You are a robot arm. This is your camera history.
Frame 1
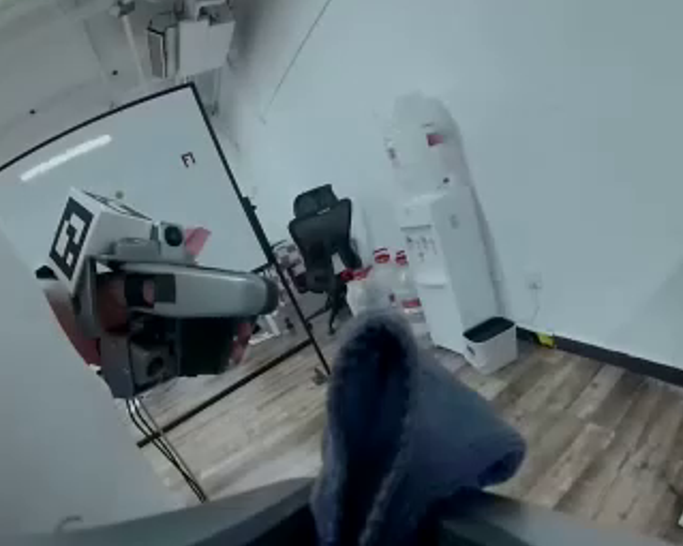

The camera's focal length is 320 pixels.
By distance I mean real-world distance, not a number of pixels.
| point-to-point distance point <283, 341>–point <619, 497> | 2.3 metres |
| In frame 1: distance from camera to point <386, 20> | 1.4 metres |
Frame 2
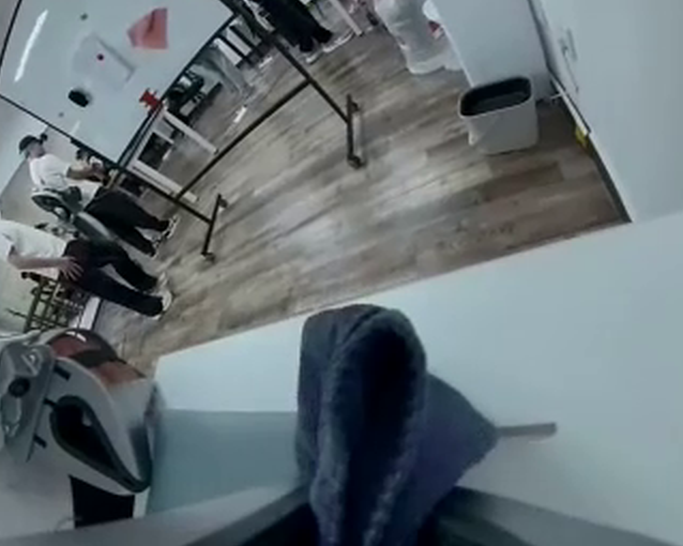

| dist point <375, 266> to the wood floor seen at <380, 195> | 0.3 metres |
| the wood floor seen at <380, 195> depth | 1.3 metres |
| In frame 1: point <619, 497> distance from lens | 0.6 metres |
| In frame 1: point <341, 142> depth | 2.2 metres |
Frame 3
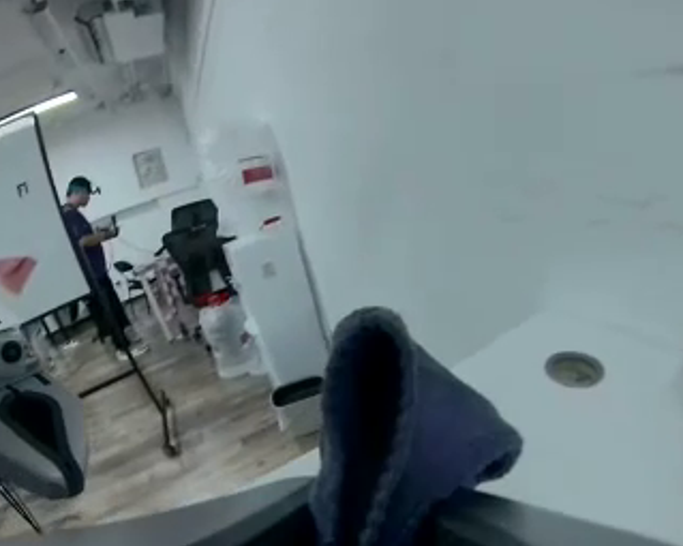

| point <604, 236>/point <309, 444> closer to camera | point <604, 236> |
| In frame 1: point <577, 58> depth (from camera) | 0.8 metres |
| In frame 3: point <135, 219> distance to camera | 4.0 metres |
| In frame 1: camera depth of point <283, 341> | 2.6 metres |
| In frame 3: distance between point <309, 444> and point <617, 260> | 1.3 metres |
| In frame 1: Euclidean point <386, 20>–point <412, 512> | 1.9 metres |
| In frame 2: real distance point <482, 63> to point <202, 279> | 1.9 metres |
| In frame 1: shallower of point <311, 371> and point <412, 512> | point <412, 512> |
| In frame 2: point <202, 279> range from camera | 2.0 metres |
